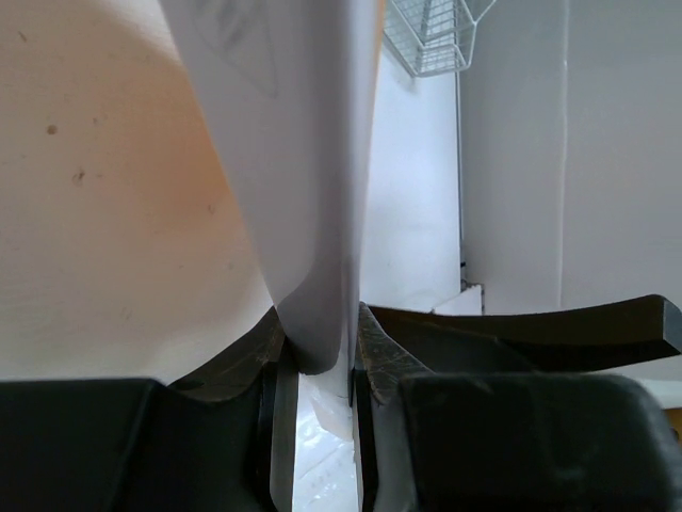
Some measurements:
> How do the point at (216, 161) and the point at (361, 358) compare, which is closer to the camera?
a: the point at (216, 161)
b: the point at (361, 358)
b: the point at (361, 358)
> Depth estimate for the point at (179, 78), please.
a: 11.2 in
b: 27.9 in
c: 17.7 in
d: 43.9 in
a: 11.2 in
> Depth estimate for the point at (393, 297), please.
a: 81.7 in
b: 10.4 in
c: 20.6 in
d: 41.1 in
c: 20.6 in
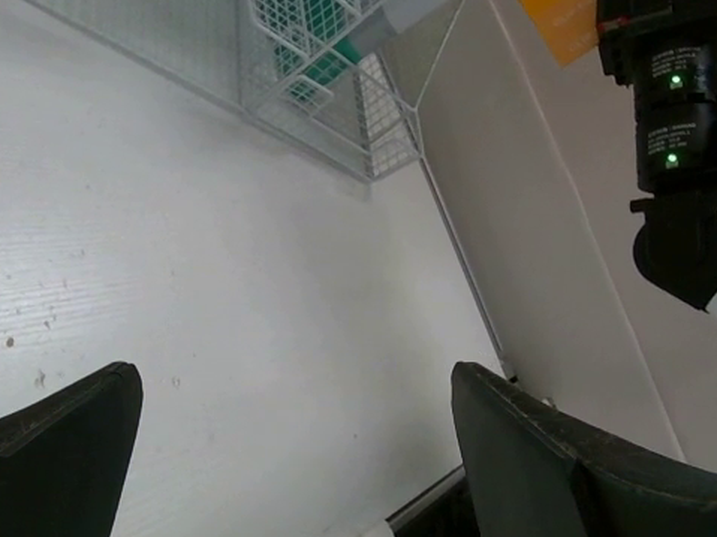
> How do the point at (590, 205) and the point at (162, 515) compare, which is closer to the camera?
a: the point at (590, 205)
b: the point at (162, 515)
b: the point at (162, 515)
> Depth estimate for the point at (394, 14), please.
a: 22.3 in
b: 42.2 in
a: 22.3 in
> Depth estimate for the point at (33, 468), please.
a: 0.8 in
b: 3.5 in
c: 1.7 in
b: 3.5 in
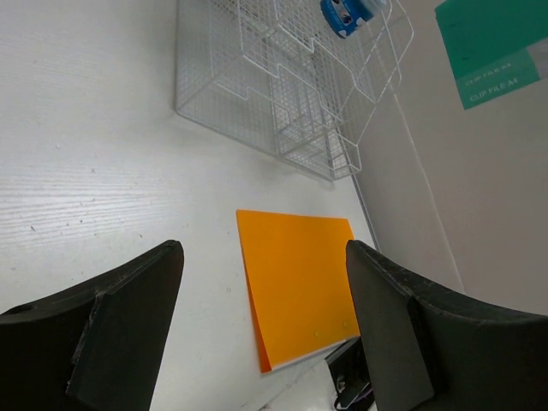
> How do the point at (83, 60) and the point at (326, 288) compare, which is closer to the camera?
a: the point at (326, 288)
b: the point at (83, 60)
b: the point at (83, 60)
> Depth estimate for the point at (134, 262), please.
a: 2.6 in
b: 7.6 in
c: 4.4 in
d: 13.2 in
c: 4.4 in
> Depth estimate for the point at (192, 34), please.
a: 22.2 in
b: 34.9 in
a: 22.2 in
